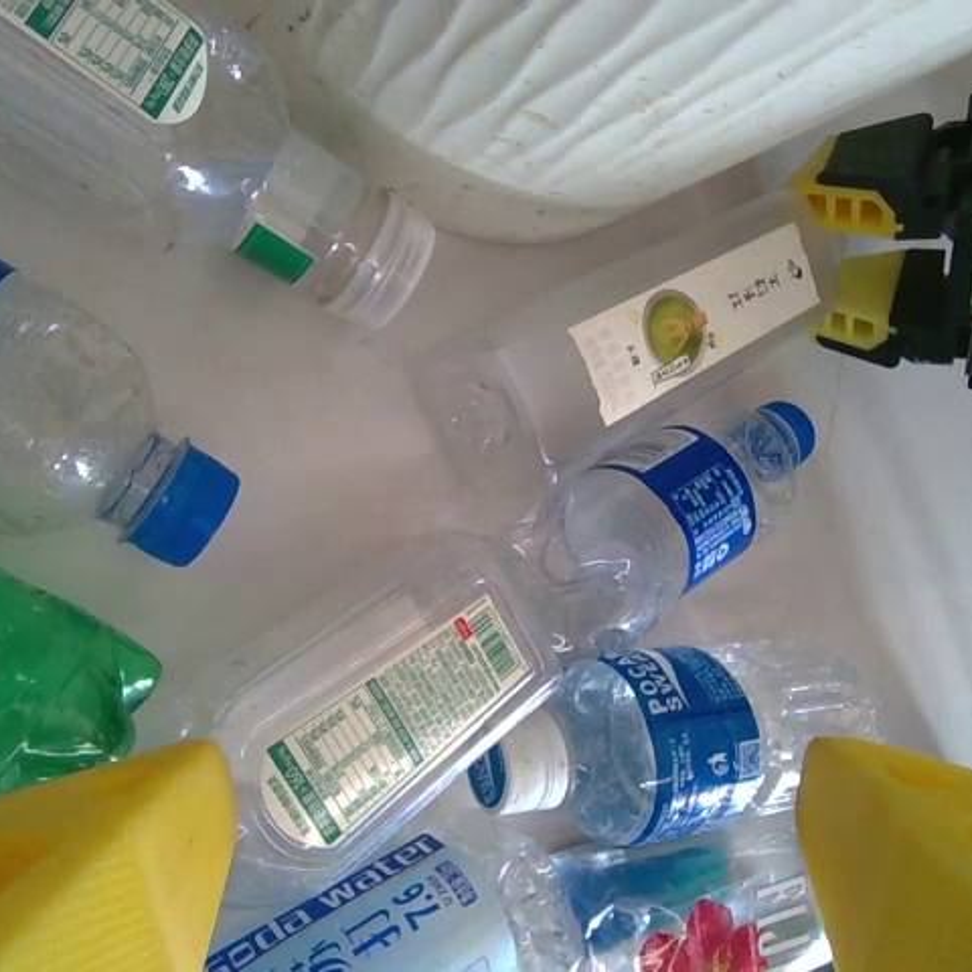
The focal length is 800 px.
Turned a quarter turn clockwise, would the white-green label at [341, 764] sit above the white label at [665, 335] in the picture?
A) no B) yes
Answer:
B
If the photo were flipped upside down, which of the white label at [665, 335] or the white-green label at [341, 764] would end up nearer the bottom edge?
A) the white label B) the white-green label
Answer:
A
If I want a cropped picture showing the blue label at [691, 699] without the white-green label at [341, 764], should I cut from the left or right side?
A) right B) left
Answer:
B
